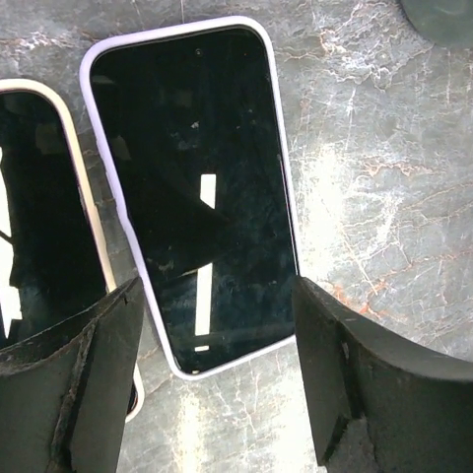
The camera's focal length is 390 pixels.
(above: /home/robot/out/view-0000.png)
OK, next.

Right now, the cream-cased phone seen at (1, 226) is 8.2cm from the gripper tips.
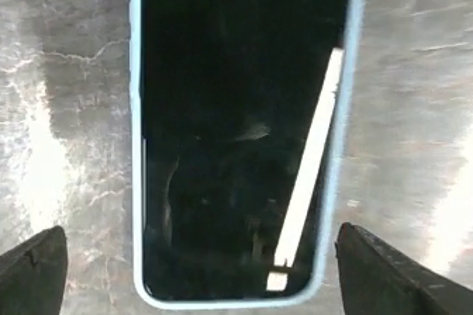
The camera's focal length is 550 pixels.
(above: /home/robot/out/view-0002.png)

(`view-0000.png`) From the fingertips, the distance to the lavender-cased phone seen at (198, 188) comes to 4.1cm.
